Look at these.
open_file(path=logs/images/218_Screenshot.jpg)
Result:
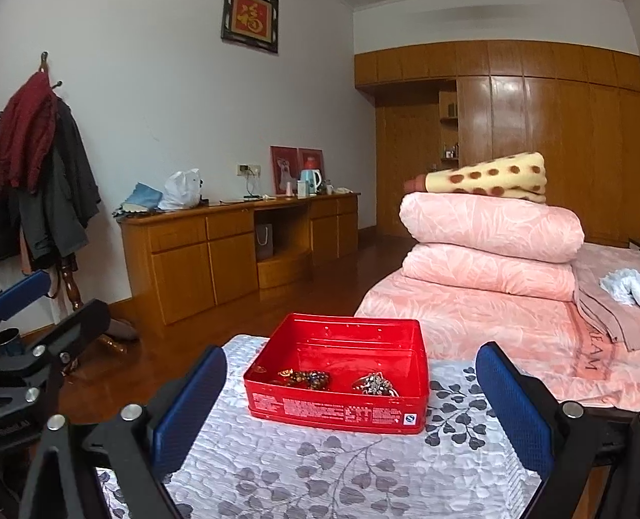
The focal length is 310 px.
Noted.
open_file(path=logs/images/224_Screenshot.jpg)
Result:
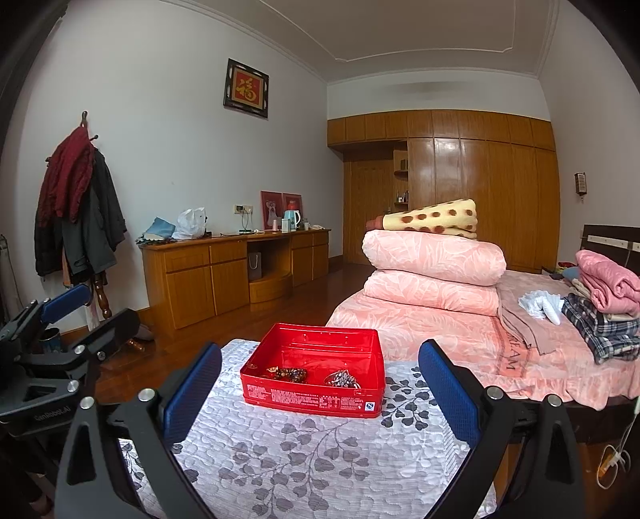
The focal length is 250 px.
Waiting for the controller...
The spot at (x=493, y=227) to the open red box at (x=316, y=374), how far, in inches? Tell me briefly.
127.9 inches
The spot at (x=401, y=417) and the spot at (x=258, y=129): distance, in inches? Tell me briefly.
Approximately 115.3 inches.
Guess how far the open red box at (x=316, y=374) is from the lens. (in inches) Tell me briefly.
The open red box at (x=316, y=374) sits about 19.1 inches away.
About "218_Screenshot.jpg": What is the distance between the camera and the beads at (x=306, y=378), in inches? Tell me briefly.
That's 18.1 inches.
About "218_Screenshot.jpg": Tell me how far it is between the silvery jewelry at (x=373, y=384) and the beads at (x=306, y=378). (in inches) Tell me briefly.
Straight line: 4.2 inches.
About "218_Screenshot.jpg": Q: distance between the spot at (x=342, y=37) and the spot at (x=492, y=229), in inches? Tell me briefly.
Approximately 142.3 inches.
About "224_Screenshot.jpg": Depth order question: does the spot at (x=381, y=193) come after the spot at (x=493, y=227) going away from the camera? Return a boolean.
True
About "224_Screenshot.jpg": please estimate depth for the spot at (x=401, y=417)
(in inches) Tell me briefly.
The spot at (x=401, y=417) sits about 13.8 inches away.
